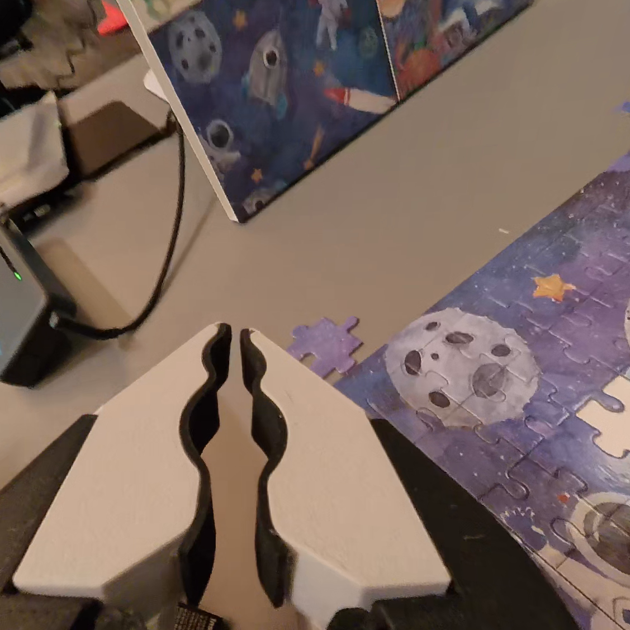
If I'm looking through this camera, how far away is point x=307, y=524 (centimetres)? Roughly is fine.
7 cm
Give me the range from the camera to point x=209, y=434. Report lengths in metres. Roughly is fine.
0.10 m
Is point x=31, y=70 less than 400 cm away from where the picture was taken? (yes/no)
yes
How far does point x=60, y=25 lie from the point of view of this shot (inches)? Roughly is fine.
112 in
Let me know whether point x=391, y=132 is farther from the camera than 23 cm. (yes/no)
yes
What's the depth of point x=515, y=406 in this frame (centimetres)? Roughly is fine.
20 cm
